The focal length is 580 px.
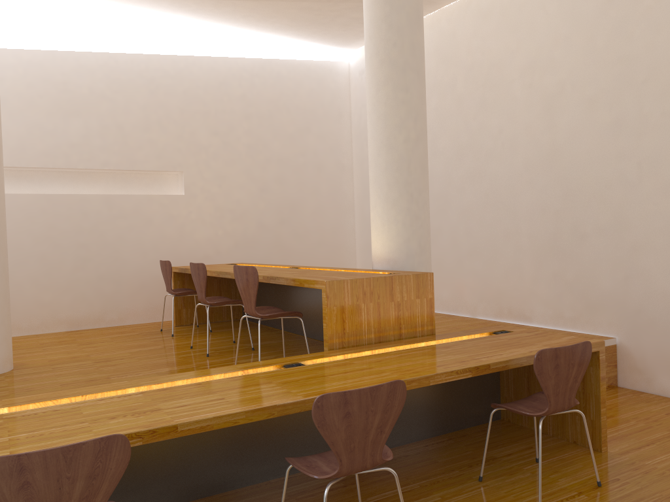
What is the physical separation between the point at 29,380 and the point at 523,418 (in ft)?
10.3

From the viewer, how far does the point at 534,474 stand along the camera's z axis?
290cm

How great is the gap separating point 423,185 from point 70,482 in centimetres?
304

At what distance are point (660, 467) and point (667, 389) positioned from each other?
140cm

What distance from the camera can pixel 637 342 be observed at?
4.30 meters

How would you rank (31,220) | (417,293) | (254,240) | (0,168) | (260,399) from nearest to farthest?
(260,399) < (417,293) < (0,168) < (31,220) < (254,240)

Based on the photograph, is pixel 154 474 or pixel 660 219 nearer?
pixel 154 474

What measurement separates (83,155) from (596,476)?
536cm

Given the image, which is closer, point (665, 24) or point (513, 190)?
point (665, 24)

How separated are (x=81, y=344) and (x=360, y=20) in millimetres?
4329

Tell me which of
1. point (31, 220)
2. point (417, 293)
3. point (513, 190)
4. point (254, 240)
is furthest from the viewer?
point (254, 240)

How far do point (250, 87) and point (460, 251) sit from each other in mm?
3126

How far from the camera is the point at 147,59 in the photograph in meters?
6.24

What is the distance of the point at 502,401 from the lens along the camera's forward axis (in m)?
3.75

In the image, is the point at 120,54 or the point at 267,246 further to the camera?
the point at 267,246

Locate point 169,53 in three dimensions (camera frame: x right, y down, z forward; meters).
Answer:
(-1.85, -2.20, 6.48)

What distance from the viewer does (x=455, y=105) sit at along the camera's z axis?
587 centimetres

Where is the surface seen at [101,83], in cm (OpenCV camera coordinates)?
(-242, -174, 600)

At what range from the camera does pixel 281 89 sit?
7.05 meters

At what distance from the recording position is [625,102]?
169 inches

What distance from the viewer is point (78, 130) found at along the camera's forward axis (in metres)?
5.90

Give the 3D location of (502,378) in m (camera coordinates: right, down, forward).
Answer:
(1.08, 0.82, 3.74)

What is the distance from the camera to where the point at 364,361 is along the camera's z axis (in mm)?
2853
